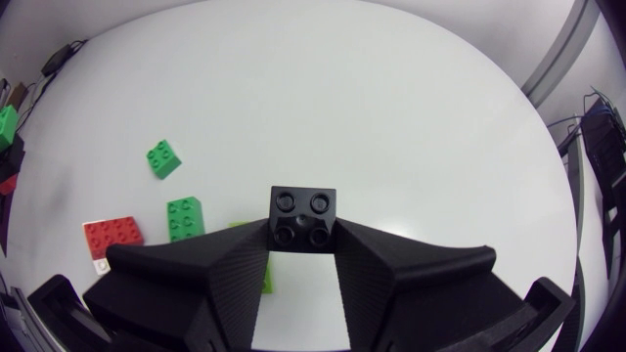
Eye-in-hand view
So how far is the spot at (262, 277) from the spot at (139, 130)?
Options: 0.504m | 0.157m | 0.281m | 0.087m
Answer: 0.281m
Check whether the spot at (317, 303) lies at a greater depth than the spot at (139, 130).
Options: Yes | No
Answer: No
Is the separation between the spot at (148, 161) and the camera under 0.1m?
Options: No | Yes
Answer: No
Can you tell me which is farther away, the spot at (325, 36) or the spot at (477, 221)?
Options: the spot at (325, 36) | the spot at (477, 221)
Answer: the spot at (325, 36)
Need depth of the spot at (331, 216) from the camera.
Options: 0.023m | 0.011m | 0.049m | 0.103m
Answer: 0.103m
